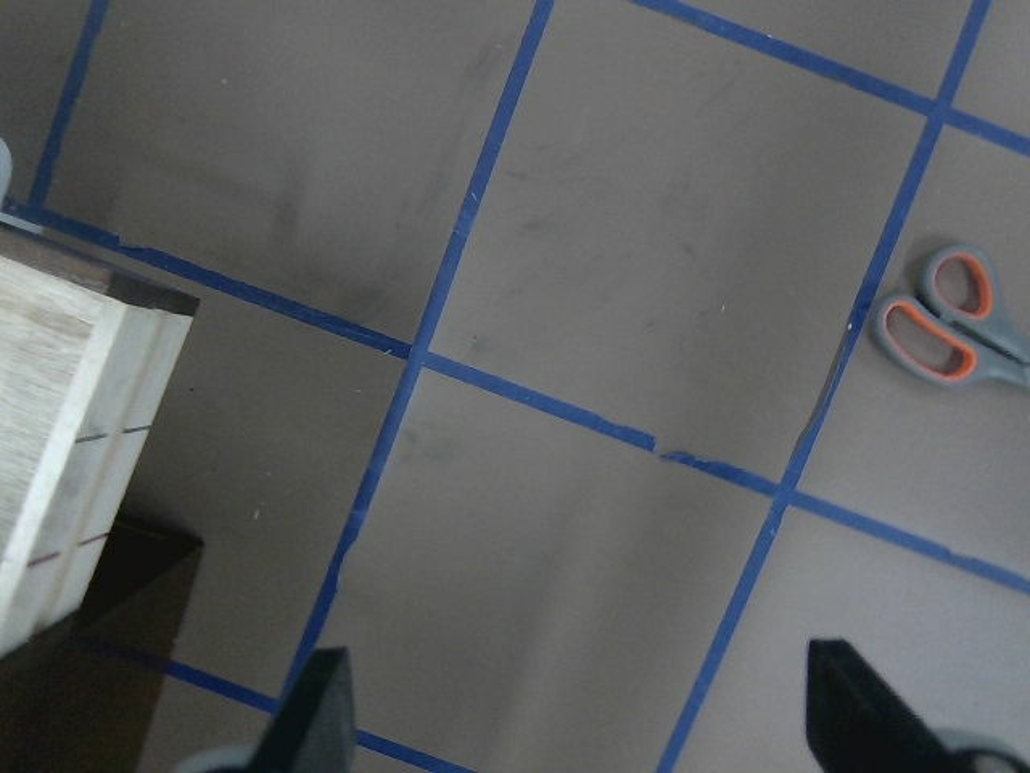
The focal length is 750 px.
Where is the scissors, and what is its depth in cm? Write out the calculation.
Position in the image: (971, 329)
Opposite edges: (950, 385), (955, 245)
Size in pixels = sqrt((955 - 950)^2 + (385 - 245)^2) = 140 px
Physical size: about 8.1 cm
Distance from the camera = focal length * physical size / size in pixels = 750 * 8.1 / 140 = 43.4 cm
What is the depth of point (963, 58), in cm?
42.5
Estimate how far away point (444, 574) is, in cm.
45.8
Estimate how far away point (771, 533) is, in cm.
45.4
